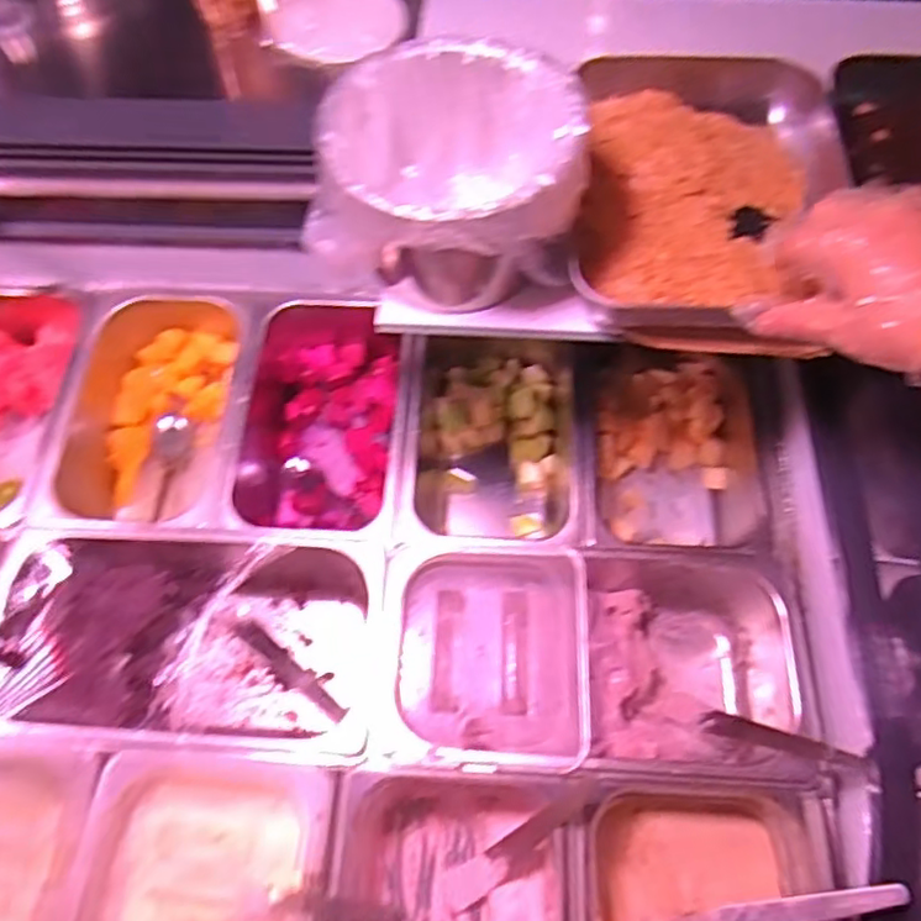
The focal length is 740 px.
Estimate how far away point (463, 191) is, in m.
0.450
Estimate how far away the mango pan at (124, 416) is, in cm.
74.7
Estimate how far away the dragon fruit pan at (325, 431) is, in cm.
73.8
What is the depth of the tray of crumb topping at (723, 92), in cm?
54.7
